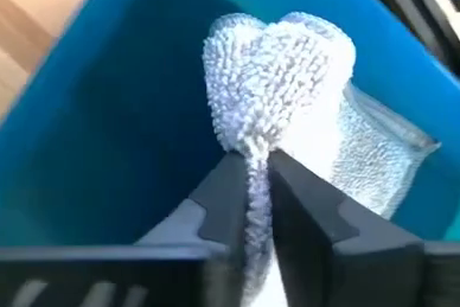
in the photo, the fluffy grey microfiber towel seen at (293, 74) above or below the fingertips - Above.
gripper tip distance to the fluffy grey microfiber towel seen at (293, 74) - 30 mm.
